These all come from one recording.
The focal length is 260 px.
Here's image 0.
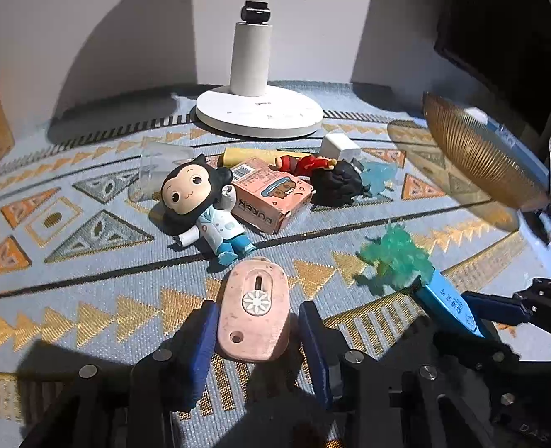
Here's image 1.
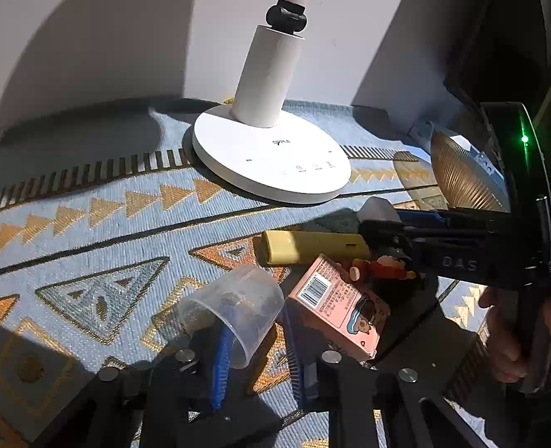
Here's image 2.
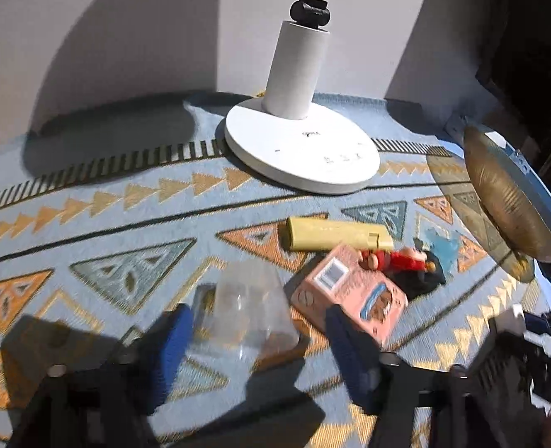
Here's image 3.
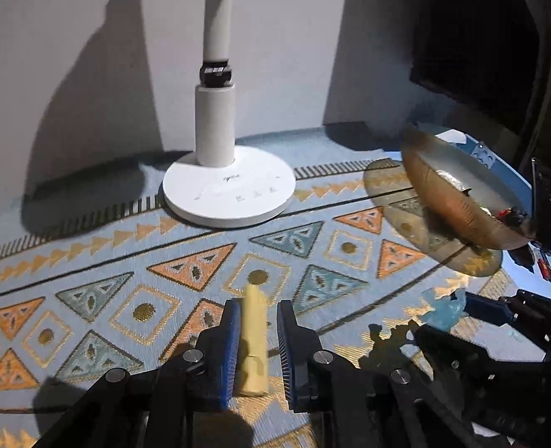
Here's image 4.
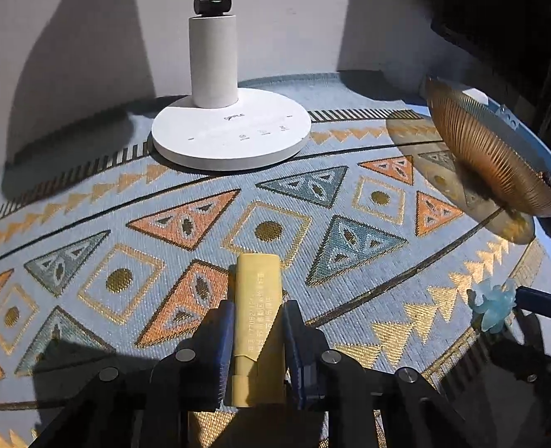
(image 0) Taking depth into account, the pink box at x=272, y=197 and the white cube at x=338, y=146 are 3.8 inches apart.
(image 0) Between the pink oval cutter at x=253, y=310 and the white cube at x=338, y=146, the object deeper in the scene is the white cube.
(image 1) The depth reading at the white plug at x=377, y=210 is 7.7 inches.
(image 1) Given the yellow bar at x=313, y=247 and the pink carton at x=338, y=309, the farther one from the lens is the yellow bar.
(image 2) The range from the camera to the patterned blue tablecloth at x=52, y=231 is 5.1 inches.
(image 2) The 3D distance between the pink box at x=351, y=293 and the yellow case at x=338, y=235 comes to 1.9 inches.
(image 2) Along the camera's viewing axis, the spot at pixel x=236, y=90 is 11.0 inches out.
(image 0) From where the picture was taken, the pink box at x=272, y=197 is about 6.3 inches away.
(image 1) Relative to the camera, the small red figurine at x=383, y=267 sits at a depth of 5.7 inches.
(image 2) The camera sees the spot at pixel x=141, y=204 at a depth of 6.4 inches.
